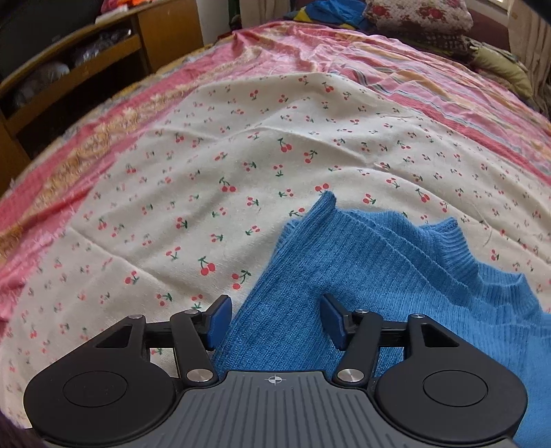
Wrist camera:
Depth ordering question: the garment at (379, 276) in front of the pink striped bedspread at (310, 52) relative to the camera?
(A) No (B) Yes
B
Depth ordering question: point (295, 91) in front of point (73, 333) relative to the camera?
(A) Yes (B) No
B
Depth ordering question: point (282, 359) in front of point (350, 52) relative to the camera?
(A) No (B) Yes
B
